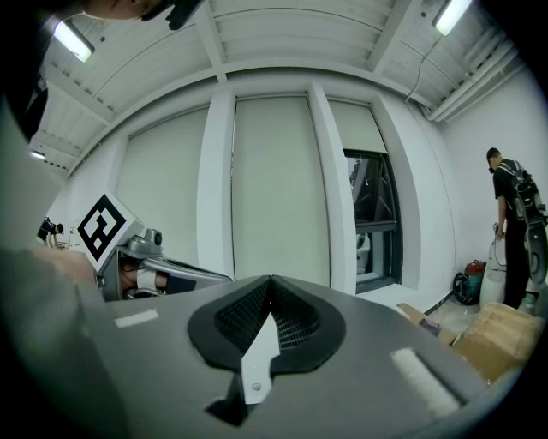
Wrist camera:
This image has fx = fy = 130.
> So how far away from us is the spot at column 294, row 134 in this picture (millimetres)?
About 1103mm from the camera.
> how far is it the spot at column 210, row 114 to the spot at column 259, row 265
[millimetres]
Estimated: 1448mm.
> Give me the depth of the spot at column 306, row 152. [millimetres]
Looks like 1079mm.
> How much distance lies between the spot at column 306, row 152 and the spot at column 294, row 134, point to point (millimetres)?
About 223mm, straight-line.
